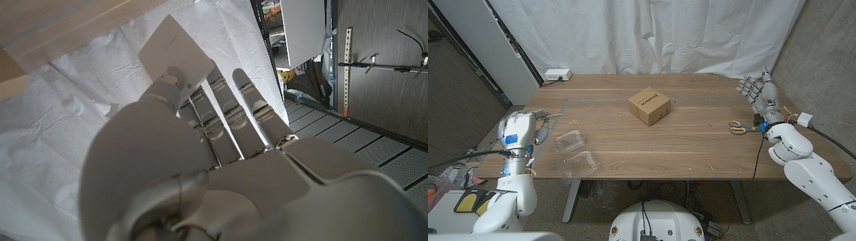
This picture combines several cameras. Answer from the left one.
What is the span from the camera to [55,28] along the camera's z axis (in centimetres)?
38.8

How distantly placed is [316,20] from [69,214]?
251.4 centimetres

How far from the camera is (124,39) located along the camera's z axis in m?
0.635

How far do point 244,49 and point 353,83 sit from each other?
172.3 cm

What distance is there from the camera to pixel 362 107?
173.4 cm

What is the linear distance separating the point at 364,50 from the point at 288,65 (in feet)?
2.135

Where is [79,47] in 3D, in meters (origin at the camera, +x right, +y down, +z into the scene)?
(-0.525, -0.284, 0.591)

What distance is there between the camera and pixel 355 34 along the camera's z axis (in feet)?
4.705

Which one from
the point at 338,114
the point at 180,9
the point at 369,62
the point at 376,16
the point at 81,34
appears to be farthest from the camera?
the point at 338,114

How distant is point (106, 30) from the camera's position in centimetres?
56.8

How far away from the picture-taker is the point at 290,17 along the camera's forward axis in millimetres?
1449

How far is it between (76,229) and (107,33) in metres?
1.056

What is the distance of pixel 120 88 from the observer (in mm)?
688

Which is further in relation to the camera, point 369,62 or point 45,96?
point 369,62

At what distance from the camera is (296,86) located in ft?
8.274

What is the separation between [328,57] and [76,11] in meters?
2.288

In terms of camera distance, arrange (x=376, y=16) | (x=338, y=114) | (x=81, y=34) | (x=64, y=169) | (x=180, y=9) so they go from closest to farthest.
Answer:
(x=81, y=34) < (x=180, y=9) < (x=64, y=169) < (x=376, y=16) < (x=338, y=114)

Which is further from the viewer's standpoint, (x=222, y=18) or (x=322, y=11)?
(x=322, y=11)

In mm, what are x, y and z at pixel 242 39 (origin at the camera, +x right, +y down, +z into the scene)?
(152, -385, 727)

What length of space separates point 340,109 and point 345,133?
1.032 feet

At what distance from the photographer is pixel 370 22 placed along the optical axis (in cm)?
129.9

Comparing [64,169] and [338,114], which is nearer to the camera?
[64,169]

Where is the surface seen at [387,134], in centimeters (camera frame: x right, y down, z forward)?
(195.1, 9.4, 165.5)
